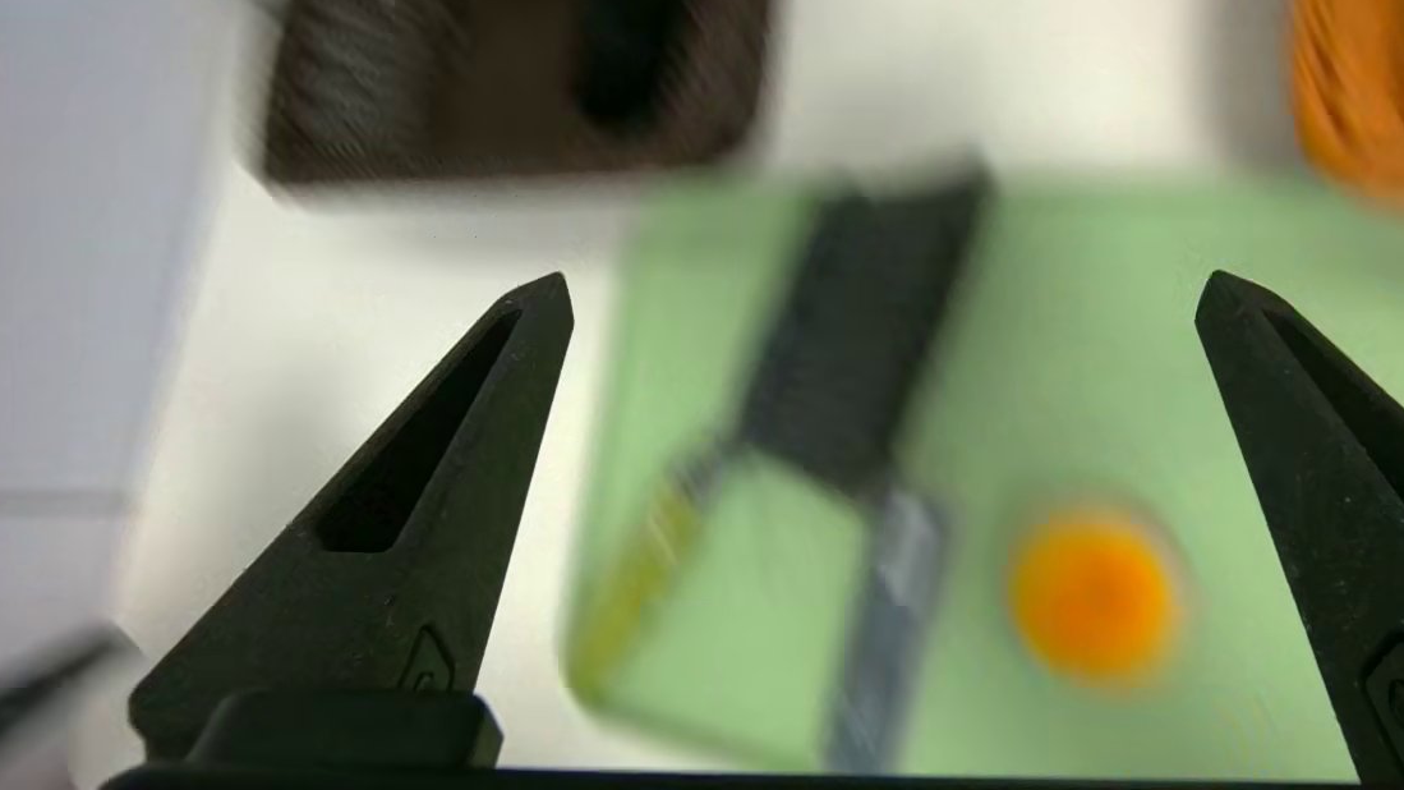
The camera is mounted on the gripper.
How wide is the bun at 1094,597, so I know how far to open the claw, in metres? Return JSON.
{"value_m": 0.056}
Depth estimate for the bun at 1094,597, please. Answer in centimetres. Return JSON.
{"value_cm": 29.3}
